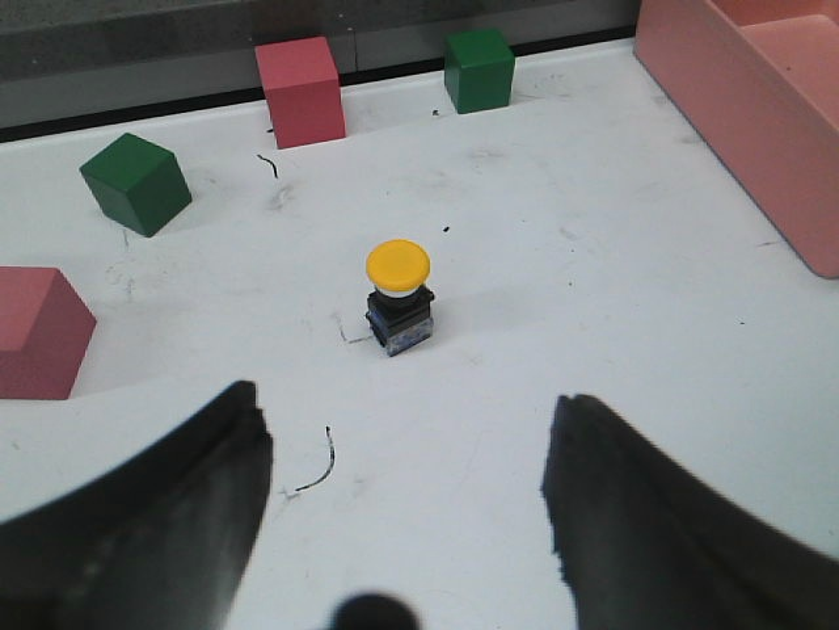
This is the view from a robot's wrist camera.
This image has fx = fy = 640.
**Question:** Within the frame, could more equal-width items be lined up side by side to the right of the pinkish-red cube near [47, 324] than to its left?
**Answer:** yes

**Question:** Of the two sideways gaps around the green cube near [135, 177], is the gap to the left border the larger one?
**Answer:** no

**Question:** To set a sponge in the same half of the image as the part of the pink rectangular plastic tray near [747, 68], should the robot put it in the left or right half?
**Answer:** right

